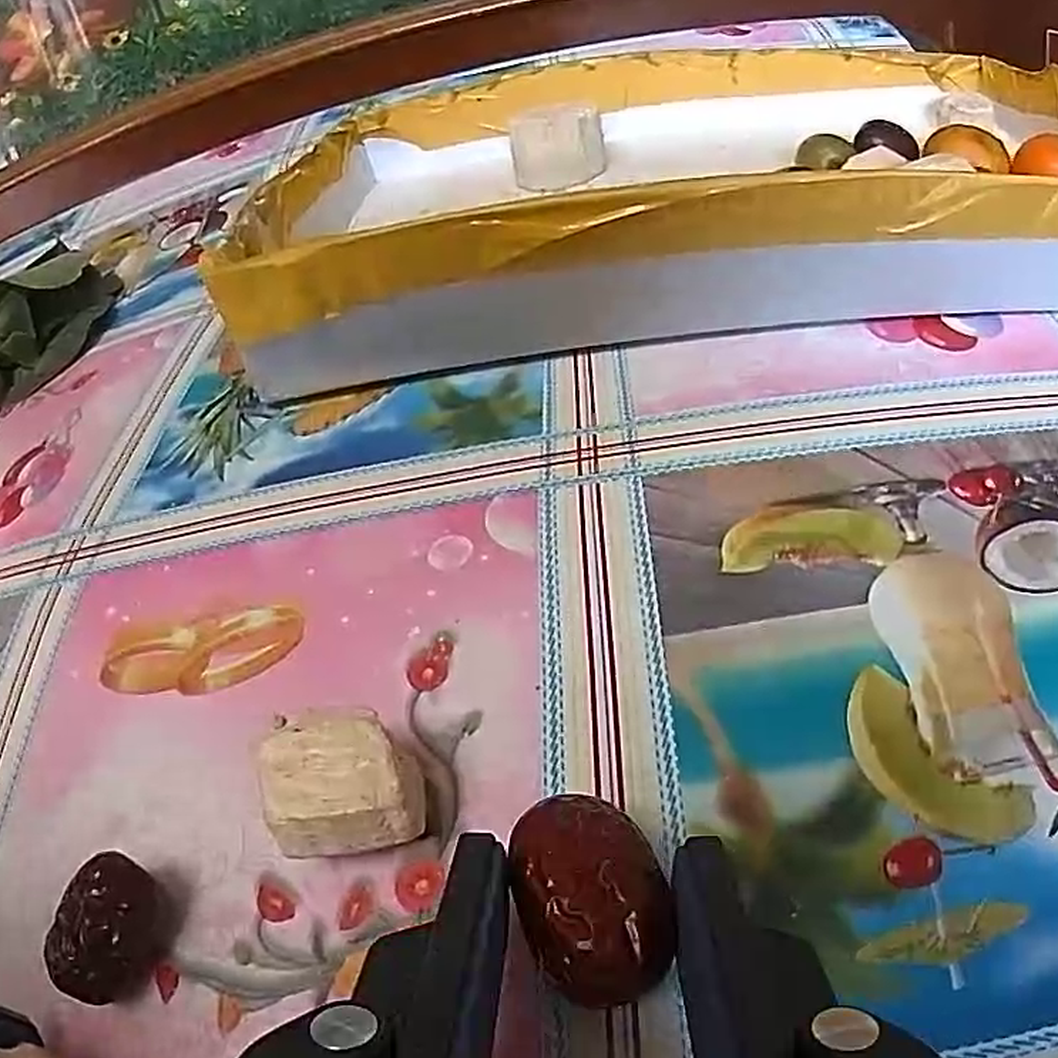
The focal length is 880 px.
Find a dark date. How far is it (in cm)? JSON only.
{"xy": [595, 912], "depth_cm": 11.2}
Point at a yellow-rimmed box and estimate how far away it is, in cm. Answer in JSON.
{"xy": [390, 257], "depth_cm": 19.9}
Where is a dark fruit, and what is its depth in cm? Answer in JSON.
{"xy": [106, 939], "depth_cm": 12.0}
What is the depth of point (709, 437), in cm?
19.6
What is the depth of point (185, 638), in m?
0.184
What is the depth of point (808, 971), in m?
0.090
